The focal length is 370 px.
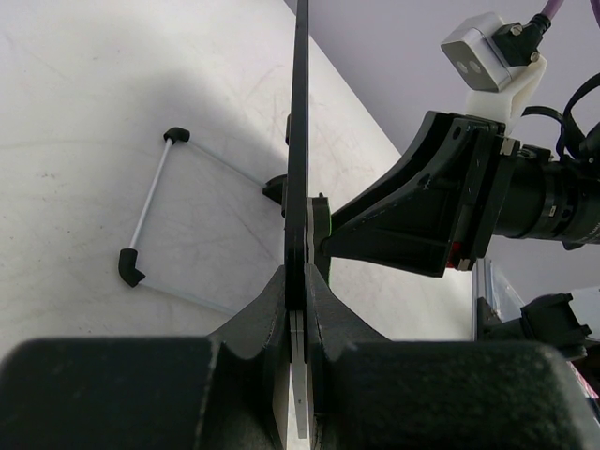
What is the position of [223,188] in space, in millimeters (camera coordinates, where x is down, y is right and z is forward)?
(-40, -74, 349)

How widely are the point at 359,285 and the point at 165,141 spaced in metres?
0.260

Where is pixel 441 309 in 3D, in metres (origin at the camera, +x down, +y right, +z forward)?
(0.120, 0.211, 0.556)

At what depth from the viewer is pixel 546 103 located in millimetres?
672

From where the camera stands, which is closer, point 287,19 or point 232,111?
point 232,111

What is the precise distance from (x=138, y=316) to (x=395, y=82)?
0.696m

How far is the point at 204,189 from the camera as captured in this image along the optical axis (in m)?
0.330

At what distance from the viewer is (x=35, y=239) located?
8.54 inches

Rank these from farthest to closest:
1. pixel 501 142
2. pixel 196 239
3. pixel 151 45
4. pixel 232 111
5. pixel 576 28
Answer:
pixel 576 28 → pixel 232 111 → pixel 151 45 → pixel 196 239 → pixel 501 142

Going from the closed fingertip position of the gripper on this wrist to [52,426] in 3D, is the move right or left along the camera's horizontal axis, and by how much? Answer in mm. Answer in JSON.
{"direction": "left", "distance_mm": 18}

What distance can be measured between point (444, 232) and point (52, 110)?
28.7 centimetres

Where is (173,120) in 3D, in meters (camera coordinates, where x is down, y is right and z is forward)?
(-0.103, -0.120, 0.343)

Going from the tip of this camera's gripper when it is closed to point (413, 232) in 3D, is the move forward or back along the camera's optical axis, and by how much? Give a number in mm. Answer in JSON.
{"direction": "forward", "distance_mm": 94}

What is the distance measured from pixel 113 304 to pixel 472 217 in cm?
23.3

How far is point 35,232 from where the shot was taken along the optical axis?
21.9 cm

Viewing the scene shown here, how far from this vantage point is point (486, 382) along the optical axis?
3.1cm

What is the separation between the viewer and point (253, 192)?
14.78 inches

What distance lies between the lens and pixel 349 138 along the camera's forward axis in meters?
0.613

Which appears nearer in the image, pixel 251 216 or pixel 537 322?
pixel 251 216

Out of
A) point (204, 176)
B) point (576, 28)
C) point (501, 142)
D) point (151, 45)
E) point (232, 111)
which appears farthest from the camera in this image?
point (576, 28)

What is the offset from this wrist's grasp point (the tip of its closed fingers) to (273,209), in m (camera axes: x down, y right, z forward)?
(-0.039, -0.028, 0.236)

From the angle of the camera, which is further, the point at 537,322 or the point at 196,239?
the point at 537,322

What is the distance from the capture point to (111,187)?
10.52 inches

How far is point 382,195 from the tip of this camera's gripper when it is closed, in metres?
0.142

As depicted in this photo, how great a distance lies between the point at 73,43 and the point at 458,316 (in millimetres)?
609

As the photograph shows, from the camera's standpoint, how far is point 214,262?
0.301 metres
